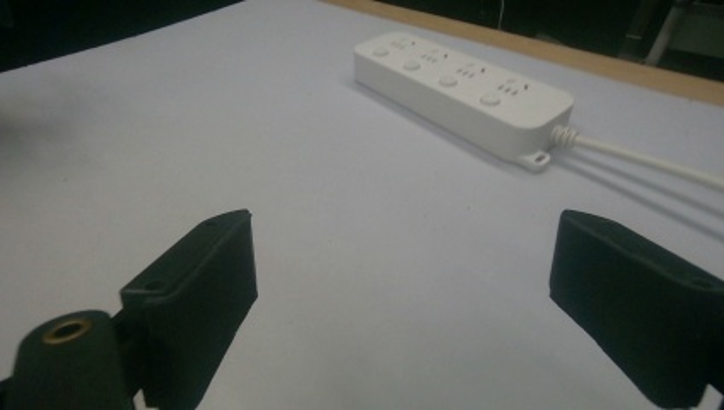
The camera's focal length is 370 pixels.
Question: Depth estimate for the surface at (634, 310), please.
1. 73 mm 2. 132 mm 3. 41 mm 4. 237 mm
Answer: 1. 73 mm

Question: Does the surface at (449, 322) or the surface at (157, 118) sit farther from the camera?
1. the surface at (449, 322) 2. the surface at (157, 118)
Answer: 2. the surface at (157, 118)

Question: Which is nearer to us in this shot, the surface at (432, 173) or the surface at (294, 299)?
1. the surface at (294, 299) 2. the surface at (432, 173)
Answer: 1. the surface at (294, 299)

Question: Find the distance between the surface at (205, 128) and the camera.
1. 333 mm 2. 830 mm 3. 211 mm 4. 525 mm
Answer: 1. 333 mm

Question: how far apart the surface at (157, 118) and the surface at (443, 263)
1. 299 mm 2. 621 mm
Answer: 1. 299 mm

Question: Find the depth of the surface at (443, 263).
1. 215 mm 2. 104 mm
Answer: 1. 215 mm

